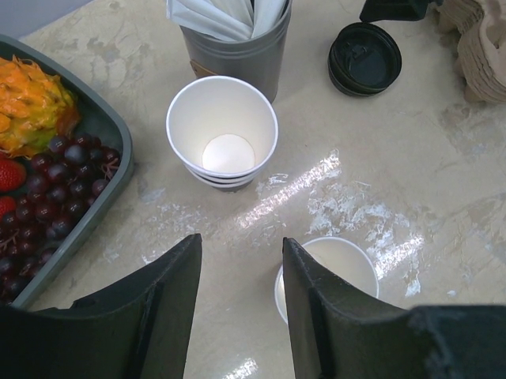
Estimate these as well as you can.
Is the cup near (337,254) left or right of the robot hand? Right.
Is the black lid near (364,55) left or right of the robot hand? Right.
Is the strawberry near (13,173) left or right of the robot hand? Left.
How much more must the gripper move forward for its fingers to be level with the strawberry near (13,173), in millimetres? 164 millimetres.
would 600 millimetres of forward travel leave the gripper short of the black lid near (364,55) No.
How much farther forward along the gripper's axis is the cup near (337,254) than the fingertips, in millimetres? 69 millimetres.
